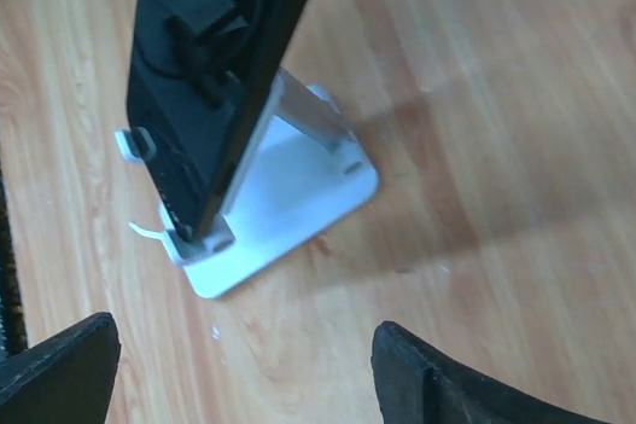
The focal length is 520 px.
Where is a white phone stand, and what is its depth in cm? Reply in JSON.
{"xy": [305, 179], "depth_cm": 25.5}
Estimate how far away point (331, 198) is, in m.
0.249
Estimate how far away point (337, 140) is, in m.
0.226
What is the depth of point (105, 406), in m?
0.139
